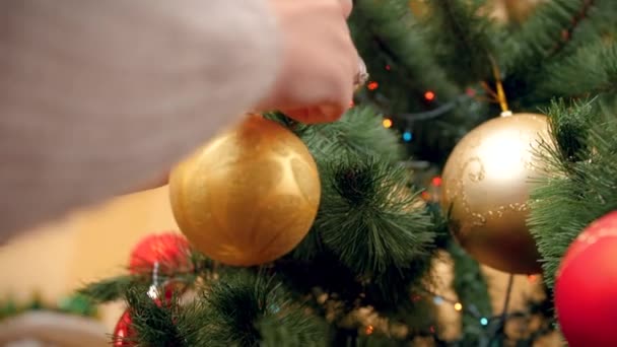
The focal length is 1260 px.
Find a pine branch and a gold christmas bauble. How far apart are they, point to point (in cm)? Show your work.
Pine branch: pixel (371, 217), depth ≈ 62.0 cm
Gold christmas bauble: pixel (496, 191), depth ≈ 65.1 cm
Difference across the image ≈ 6.7 cm
Depth difference = 65.1 - 62.0 = 3.1 cm
Total distance = √(difference across the image² + depth difference²) = √(6.7² + 3.1²) = 7.4 cm
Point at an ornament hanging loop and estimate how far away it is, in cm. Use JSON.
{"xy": [499, 88], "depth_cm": 73.6}
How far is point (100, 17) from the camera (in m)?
0.359
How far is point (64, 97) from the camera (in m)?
0.358
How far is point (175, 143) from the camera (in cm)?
37.2
